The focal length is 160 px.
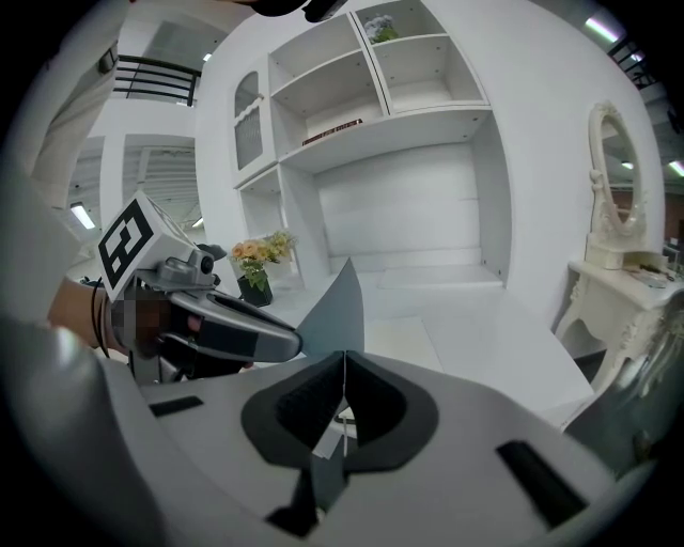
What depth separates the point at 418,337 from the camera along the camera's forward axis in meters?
0.28

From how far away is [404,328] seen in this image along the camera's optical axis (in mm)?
308

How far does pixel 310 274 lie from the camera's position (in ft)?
2.22

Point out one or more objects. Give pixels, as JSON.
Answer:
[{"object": "cover", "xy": [333, 311]}]

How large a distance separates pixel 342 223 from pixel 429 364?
2.199ft

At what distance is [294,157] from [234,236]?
931 mm

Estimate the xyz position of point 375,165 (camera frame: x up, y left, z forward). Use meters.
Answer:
(0.461, -0.125, 0.611)

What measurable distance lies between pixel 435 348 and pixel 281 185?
2.179 feet

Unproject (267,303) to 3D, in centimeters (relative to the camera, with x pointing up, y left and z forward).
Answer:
(-11.5, 29.1, 55.8)

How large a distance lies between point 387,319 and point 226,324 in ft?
1.03

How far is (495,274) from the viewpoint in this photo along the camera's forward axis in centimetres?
42.7

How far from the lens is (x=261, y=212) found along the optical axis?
740mm

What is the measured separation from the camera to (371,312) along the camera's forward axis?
0.41 metres

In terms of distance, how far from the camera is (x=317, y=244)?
0.73 meters

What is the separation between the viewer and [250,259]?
16.60 inches

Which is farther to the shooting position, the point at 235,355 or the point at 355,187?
the point at 355,187

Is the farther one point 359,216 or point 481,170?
point 359,216

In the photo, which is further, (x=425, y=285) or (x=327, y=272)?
(x=327, y=272)
